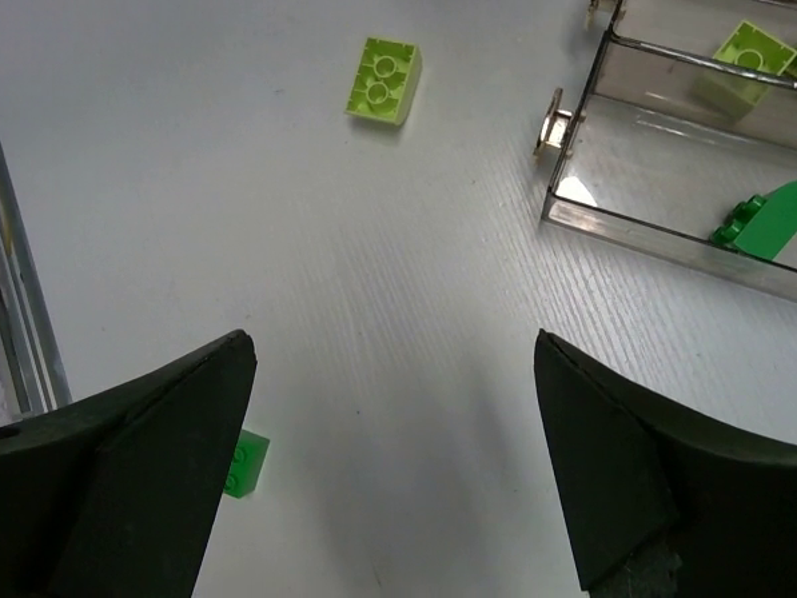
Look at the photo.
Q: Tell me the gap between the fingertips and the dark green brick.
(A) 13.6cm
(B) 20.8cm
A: B
